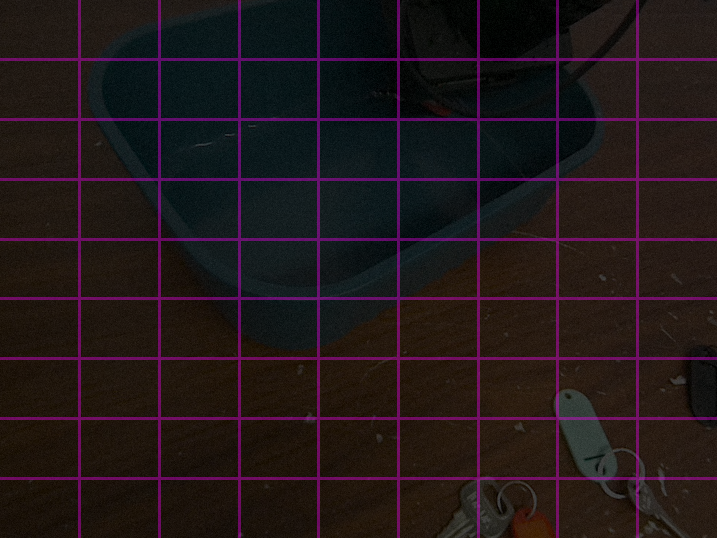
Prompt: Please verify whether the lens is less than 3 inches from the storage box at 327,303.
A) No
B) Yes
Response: A

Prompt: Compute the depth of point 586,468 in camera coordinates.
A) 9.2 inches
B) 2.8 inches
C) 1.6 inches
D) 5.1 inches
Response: A

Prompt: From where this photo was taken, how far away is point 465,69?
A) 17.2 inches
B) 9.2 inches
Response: B

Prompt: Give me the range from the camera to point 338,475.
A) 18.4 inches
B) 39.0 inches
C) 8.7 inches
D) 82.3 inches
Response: C

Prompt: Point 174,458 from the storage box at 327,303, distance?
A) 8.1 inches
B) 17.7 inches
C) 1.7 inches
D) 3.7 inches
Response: D

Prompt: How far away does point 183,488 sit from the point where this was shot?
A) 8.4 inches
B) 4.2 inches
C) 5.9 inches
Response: A

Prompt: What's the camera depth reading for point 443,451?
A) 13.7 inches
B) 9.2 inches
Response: B

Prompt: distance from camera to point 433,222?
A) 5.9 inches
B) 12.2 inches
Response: B

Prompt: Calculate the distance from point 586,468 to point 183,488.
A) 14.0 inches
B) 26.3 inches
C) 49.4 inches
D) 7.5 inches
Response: D

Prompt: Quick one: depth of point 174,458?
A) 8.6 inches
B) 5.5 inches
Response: A

